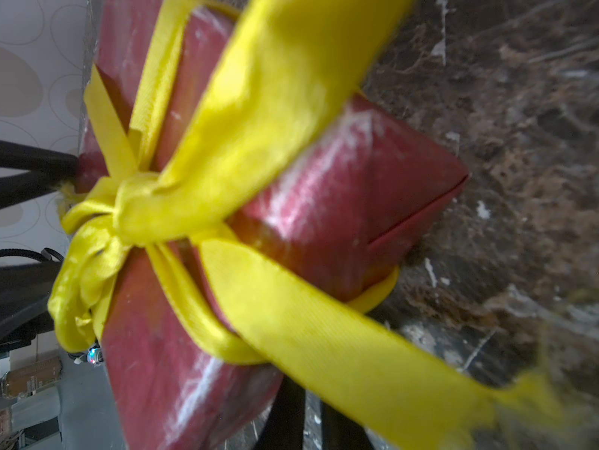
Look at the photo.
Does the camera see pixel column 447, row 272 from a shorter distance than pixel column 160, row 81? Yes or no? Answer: No.
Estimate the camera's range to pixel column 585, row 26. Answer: 68 mm.
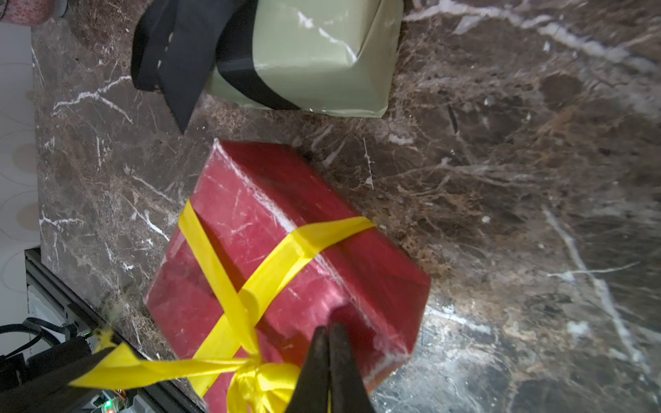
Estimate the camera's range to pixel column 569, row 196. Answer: 120 mm.
